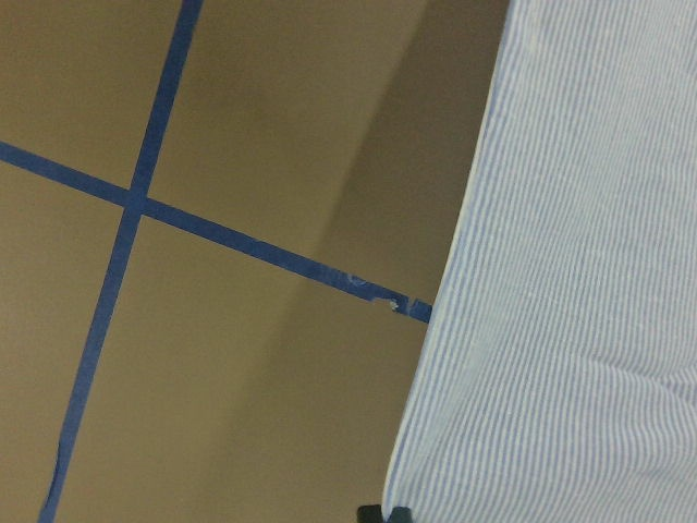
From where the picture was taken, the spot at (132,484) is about 30cm away.
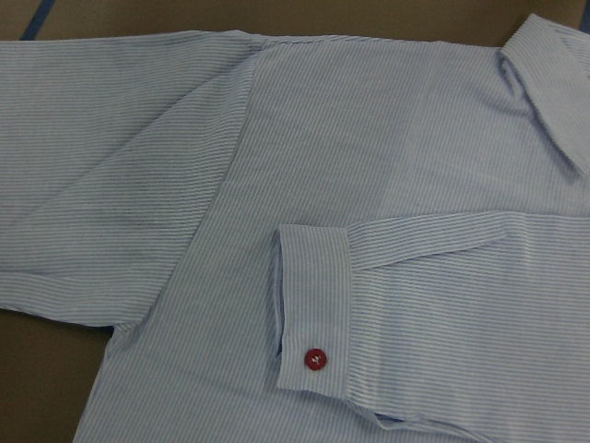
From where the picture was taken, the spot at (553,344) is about 26cm away.
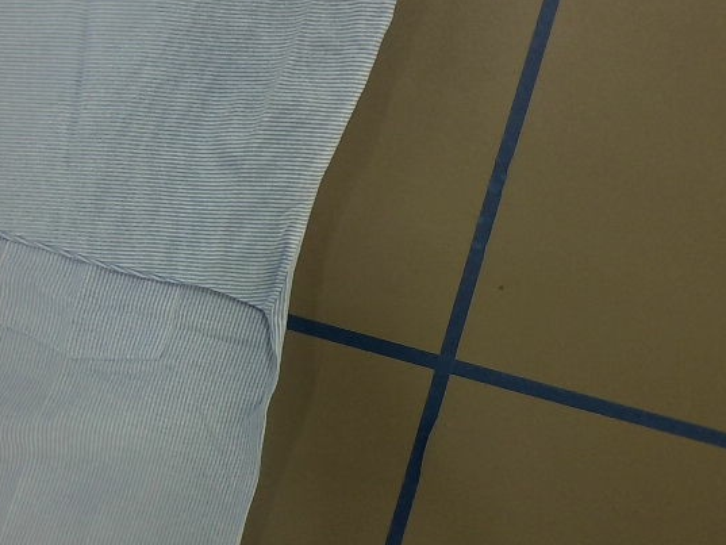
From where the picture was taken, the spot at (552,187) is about 39cm away.
